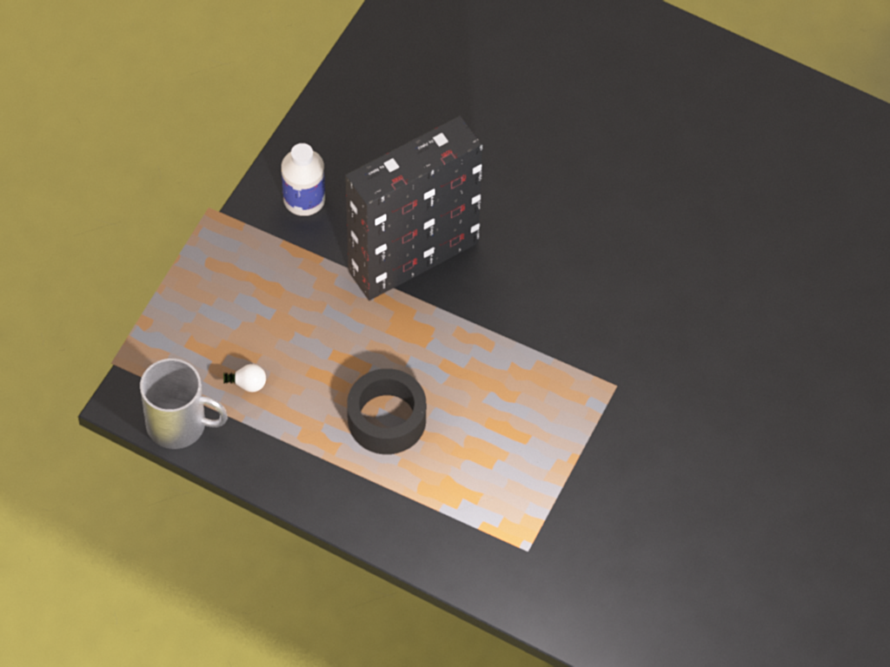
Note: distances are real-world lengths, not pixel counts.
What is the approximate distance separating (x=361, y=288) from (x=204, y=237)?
0.240 m

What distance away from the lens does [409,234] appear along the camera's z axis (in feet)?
15.281

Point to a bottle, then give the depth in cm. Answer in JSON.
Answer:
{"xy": [303, 181], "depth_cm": 474.3}

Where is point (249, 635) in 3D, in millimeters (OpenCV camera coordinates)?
(-308, 477, 5325)

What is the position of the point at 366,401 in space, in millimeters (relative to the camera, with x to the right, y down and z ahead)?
(-109, 94, 4664)

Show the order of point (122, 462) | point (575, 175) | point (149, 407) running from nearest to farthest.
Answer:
point (149, 407) → point (575, 175) → point (122, 462)

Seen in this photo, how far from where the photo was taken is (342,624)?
533.6 cm

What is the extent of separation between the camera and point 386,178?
14.902 ft

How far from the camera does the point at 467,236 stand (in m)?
4.761

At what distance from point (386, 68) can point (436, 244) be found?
34.9 centimetres

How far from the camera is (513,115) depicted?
4.905 meters

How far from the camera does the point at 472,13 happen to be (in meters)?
4.993

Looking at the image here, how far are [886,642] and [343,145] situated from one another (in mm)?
1073

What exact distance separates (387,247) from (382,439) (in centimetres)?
27.0

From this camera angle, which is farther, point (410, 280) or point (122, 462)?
point (122, 462)

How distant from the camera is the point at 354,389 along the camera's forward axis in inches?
182.12

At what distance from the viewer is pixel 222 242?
15.729 ft

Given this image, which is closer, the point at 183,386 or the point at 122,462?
the point at 183,386
